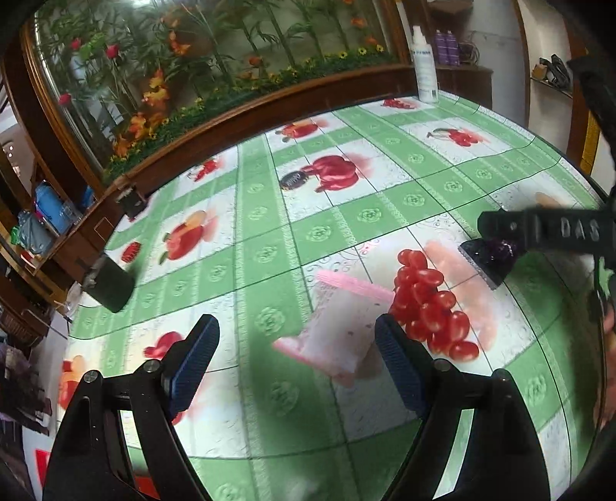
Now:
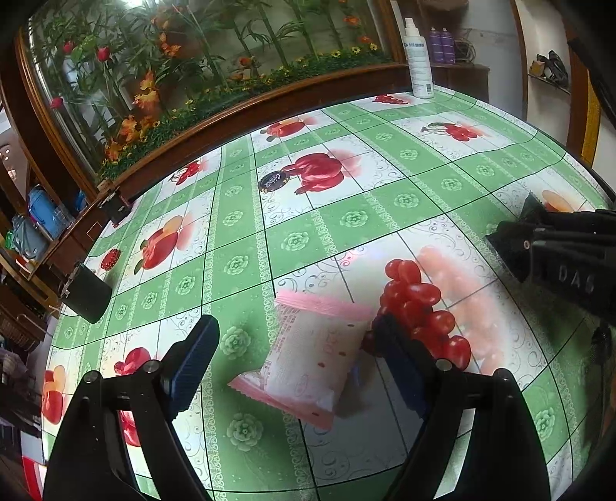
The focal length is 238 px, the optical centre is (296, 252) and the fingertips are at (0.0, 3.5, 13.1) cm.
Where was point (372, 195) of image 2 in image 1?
[384, 195]
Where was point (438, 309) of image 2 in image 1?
[442, 289]
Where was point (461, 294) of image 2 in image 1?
[460, 278]
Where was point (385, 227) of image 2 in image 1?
[396, 223]
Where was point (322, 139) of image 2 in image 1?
[336, 142]
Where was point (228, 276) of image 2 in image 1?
[259, 264]
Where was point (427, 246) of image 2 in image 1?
[432, 239]
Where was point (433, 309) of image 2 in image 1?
[438, 289]
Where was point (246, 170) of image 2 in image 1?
[265, 169]
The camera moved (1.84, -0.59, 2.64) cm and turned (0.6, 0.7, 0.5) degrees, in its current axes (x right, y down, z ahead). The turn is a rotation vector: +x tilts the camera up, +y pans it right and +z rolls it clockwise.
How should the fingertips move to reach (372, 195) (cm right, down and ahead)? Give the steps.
Same point in image 1: (384, 195)
Lens distortion: small
Corrected for the turn = (384, 195) rotated by (-0.6, -0.7, -0.5) degrees = (380, 197)
Disparity in x = 380 - 372 = 8 px, too small to triangulate
Estimated depth ≈ 19.3 cm
Right of the camera ≈ 6.6 cm
Down from the camera ≈ -4.9 cm
Offset = (right, down, depth) - fingertips = (6.6, -4.9, 19.3) - (0.0, 3.5, 13.1) = (6.6, -8.4, 6.2) cm
Would closing now pinch that exact spot? no
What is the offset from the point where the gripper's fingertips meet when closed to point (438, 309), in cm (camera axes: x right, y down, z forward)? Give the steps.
Same point in image 1: (442, 289)
Lens distortion: too large to triangulate
Estimated depth ≈ 11.3 cm
Right of the camera ≈ 8.0 cm
Down from the camera ≈ 3.2 cm
Offset = (right, down, depth) - fingertips = (8.0, 3.2, 11.3) - (0.0, 3.5, 13.1) = (8.0, -0.3, -1.8) cm
Would closing now pinch that exact spot? no
